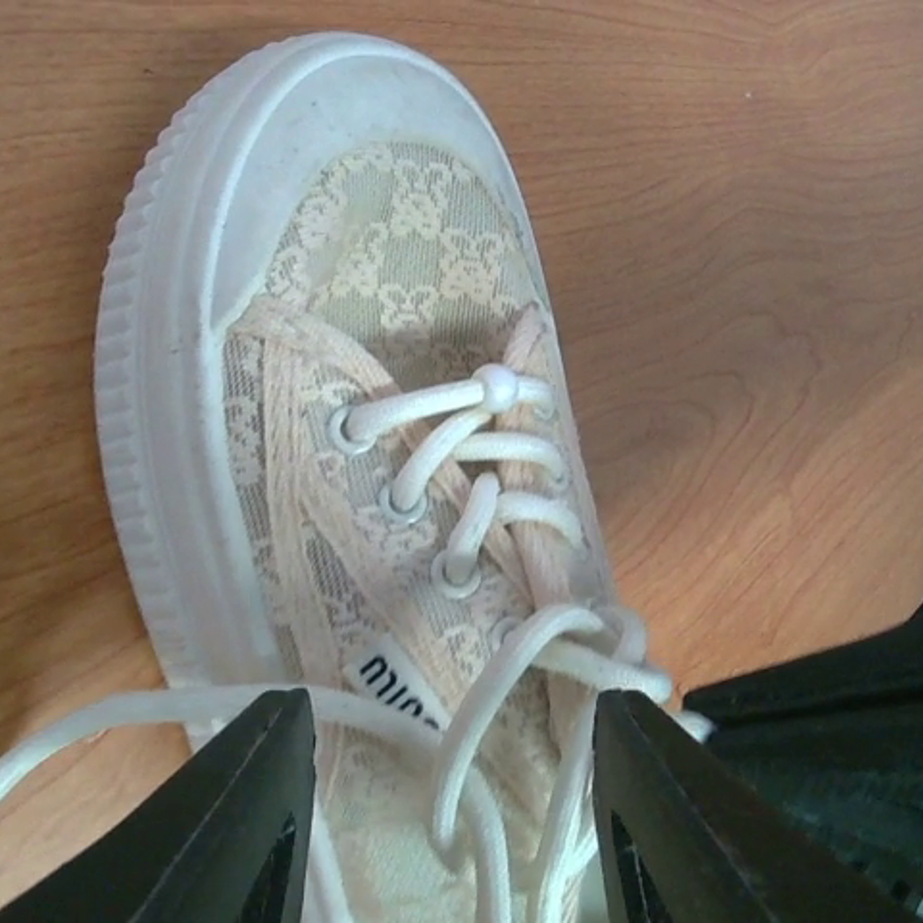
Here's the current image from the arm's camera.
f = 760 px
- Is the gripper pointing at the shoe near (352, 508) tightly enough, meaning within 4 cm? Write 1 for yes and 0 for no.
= 1
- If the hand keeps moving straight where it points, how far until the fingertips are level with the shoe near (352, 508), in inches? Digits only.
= 1.7
